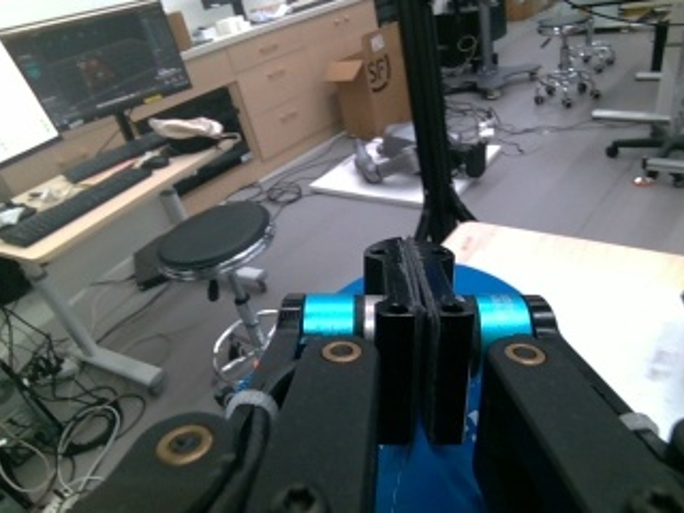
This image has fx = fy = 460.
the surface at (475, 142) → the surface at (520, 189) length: 35 cm
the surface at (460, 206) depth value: 165 cm
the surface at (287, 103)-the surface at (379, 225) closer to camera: The surface at (379, 225)
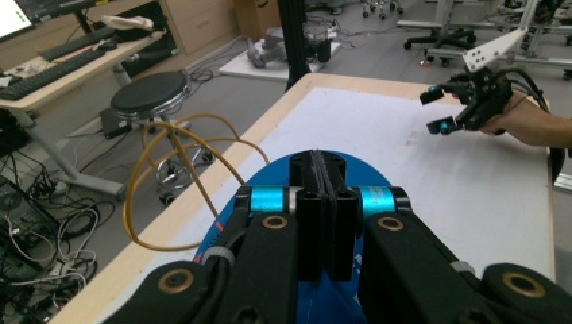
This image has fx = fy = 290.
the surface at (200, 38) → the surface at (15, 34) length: 179 cm
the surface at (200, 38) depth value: 289 cm
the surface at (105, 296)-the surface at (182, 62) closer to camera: The surface at (105, 296)
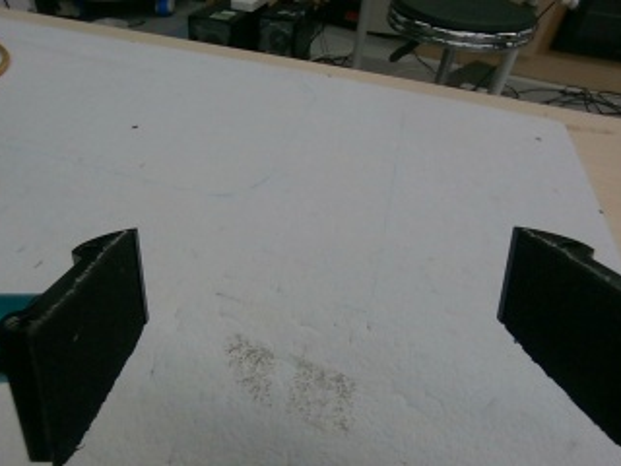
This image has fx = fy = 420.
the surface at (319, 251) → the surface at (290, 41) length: 156 cm
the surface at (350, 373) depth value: 16 cm
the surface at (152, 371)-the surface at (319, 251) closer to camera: The surface at (152, 371)
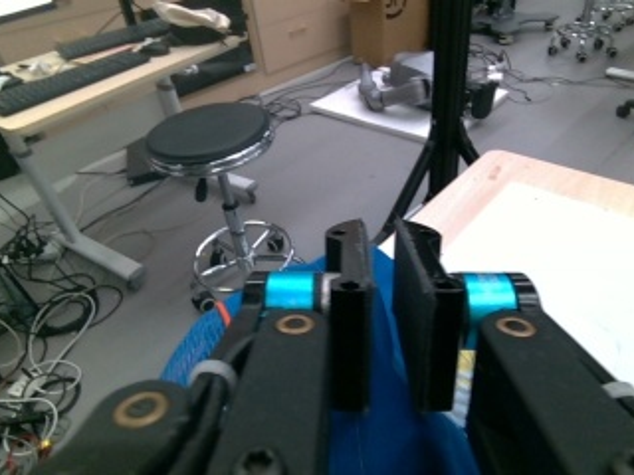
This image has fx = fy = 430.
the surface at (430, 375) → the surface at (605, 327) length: 42 cm
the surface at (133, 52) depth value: 134 cm
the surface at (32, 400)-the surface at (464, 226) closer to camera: The surface at (464, 226)
